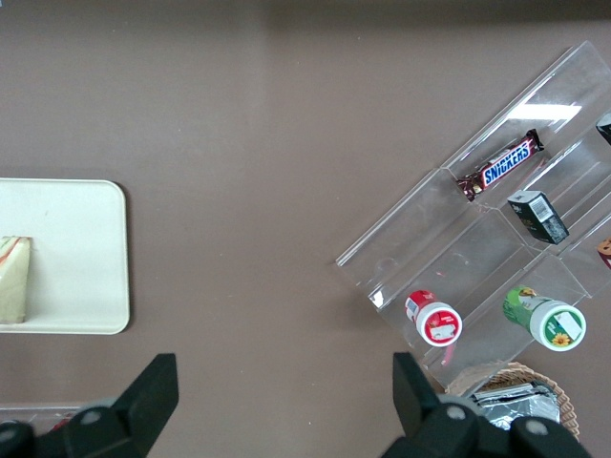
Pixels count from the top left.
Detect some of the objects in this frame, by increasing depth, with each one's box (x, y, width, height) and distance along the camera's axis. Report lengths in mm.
red white bottle: [405, 290, 58, 57]; 452 mm
small black box: [508, 191, 61, 53]; 478 mm
chocolate bar: [457, 129, 86, 72]; 554 mm

